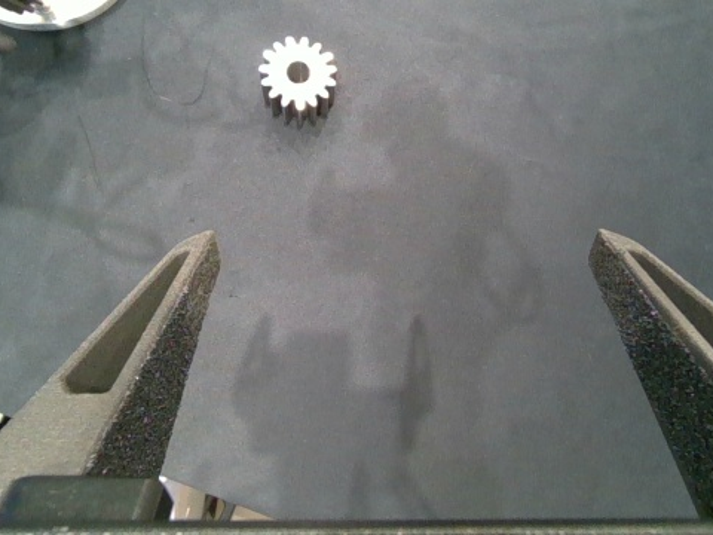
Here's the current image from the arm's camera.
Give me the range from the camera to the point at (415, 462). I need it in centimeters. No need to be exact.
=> About 32 centimeters.
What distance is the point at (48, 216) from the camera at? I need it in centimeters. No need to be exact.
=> It's roughly 32 centimeters from the lens.
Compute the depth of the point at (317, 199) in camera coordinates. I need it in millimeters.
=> Its depth is about 333 millimeters.
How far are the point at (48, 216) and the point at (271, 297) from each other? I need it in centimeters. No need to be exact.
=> Close to 16 centimeters.
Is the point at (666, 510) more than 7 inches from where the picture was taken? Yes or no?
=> yes
